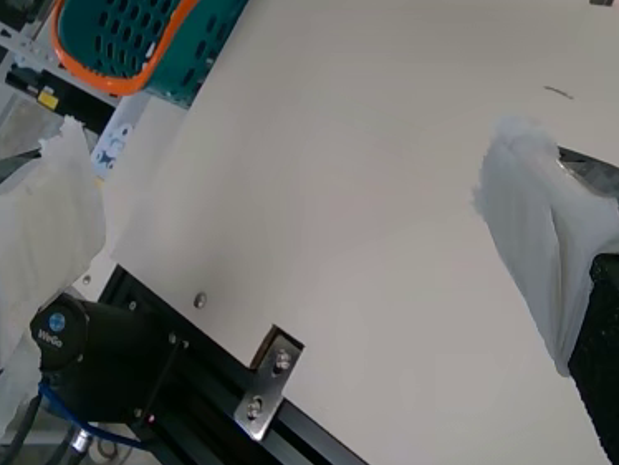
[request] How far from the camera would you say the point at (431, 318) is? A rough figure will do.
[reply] Roughly 444 millimetres.
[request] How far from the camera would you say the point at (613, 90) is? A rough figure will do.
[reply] Roughly 411 millimetres.
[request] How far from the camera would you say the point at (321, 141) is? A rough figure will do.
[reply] Roughly 552 millimetres.
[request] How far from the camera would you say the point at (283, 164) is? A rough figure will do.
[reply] Roughly 573 millimetres.
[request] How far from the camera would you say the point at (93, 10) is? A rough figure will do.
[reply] Roughly 822 millimetres.
